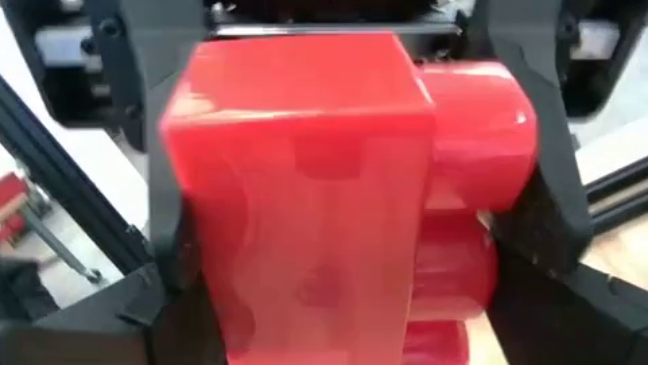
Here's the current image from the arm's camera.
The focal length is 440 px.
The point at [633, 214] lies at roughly 53.9 centimetres from the camera.
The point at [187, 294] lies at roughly 7.3 centimetres from the camera.
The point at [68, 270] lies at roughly 329.0 centimetres from the camera.
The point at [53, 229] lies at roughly 343.5 centimetres from the camera.
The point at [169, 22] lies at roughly 9.7 centimetres from the camera.
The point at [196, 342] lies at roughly 7.7 centimetres from the camera.
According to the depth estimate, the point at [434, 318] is 9.5 centimetres from the camera.
